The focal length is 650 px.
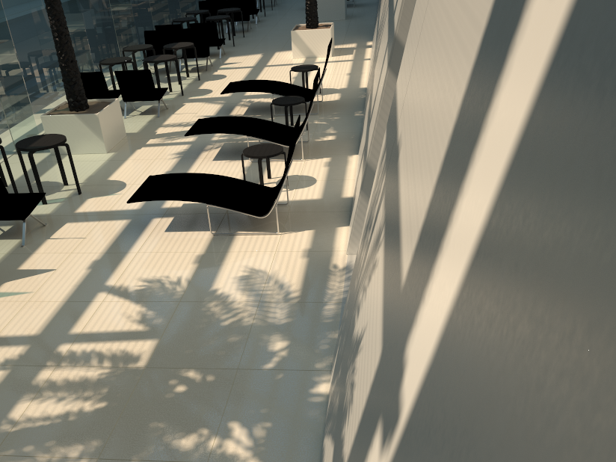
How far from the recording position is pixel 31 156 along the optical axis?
903 centimetres

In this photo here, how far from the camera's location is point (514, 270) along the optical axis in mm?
934

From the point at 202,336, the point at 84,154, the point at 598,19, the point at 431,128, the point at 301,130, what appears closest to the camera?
the point at 598,19

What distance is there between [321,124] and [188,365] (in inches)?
288

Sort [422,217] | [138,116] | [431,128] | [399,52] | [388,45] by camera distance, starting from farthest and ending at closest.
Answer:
[138,116] > [388,45] > [399,52] > [431,128] > [422,217]

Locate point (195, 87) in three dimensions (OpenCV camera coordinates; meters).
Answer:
(-2.53, -3.16, 15.46)

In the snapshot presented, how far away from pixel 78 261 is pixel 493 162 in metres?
7.02

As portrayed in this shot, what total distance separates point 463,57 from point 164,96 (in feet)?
44.6

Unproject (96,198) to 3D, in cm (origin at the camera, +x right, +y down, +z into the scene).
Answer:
(-298, -44, 940)

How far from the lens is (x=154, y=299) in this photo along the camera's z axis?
6.64 m

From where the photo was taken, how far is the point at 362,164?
7.69m

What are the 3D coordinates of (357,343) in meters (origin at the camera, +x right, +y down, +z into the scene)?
(0.26, 0.57, 3.30)

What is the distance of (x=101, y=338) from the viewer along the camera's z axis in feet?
19.7

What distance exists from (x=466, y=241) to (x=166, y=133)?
1139cm

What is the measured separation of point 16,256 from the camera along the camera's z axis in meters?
7.78

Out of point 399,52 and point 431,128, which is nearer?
point 431,128

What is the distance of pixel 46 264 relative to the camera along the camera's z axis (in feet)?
24.7

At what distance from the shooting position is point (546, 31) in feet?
3.55

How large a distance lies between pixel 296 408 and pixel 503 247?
4130 mm

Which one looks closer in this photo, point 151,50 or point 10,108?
point 10,108

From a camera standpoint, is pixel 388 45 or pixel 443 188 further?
pixel 388 45

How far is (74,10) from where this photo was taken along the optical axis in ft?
44.3

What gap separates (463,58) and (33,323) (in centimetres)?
561
